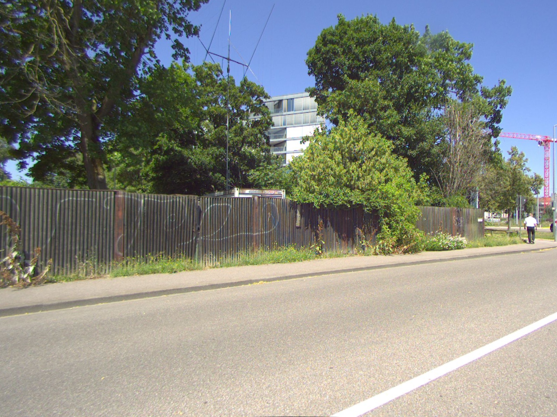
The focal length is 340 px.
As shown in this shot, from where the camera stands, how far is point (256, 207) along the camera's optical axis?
11213 mm

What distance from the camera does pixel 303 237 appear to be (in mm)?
12232

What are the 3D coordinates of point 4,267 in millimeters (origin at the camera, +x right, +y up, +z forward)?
(-5764, -1199, 7577)

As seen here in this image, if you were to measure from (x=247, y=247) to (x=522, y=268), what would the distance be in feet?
27.5

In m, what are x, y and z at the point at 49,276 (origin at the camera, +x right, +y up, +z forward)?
(-5.06, -1.46, 7.91)

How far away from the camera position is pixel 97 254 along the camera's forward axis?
8695 mm

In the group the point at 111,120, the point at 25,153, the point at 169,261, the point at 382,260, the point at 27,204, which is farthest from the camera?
the point at 25,153

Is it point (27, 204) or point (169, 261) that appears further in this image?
point (169, 261)

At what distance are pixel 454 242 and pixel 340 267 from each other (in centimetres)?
935

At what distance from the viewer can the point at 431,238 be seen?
15.9 metres

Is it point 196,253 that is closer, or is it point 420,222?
point 196,253

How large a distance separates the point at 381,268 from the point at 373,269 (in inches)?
15.4

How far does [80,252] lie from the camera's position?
8567 mm

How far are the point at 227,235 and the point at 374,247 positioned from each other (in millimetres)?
5970

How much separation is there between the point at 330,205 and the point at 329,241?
4.35 ft

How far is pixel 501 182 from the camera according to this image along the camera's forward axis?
3451cm

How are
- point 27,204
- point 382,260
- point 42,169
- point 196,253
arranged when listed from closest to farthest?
point 27,204, point 196,253, point 382,260, point 42,169

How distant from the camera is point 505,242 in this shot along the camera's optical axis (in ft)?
62.5

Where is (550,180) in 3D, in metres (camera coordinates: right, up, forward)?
(24.24, 2.44, 29.22)

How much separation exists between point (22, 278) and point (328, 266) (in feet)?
23.5

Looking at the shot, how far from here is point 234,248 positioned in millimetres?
10684

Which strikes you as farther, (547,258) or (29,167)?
(29,167)

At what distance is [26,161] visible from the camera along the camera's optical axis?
17.1m
